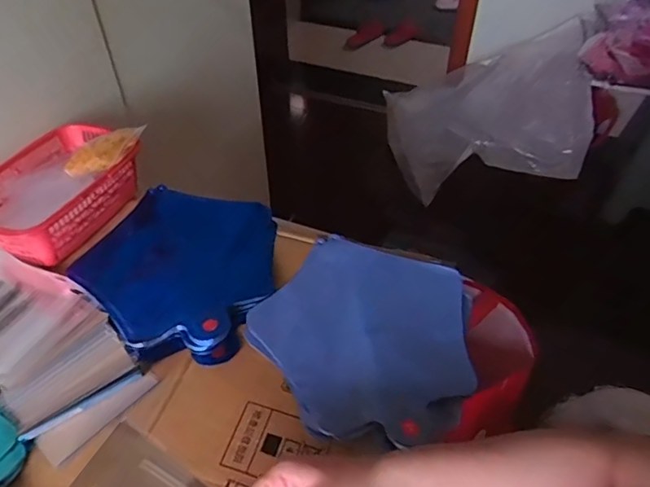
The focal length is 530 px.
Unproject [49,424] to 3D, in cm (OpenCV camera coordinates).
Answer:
(-25.7, 16.9, 49.3)

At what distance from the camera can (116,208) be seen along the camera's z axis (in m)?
0.697

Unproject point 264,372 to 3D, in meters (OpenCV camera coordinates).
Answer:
(-0.063, 0.133, 0.547)

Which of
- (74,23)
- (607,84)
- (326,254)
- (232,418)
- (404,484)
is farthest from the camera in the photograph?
(607,84)

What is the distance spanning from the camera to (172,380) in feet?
1.770

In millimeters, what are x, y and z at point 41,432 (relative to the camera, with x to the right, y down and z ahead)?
(-262, 174, 488)

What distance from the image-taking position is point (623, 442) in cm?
41.0

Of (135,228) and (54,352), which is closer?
(54,352)

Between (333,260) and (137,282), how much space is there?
9.35 inches

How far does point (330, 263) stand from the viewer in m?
0.644

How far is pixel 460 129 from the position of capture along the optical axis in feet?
6.026

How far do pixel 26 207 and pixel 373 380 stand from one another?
19.82 inches

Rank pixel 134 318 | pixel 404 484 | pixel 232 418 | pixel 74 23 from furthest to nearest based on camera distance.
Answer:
pixel 74 23 > pixel 134 318 > pixel 232 418 > pixel 404 484

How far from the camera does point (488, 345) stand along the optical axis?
85.3cm

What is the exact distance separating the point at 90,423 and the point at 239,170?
106.3 centimetres

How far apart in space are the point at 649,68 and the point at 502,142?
1.662 feet

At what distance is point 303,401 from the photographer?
1.724ft

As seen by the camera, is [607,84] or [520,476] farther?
[607,84]

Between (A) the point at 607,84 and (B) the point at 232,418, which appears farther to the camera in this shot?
(A) the point at 607,84

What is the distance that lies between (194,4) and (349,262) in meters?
0.851

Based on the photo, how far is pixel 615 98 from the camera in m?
1.986

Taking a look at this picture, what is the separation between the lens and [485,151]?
185.2 centimetres

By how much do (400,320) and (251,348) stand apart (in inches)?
6.59
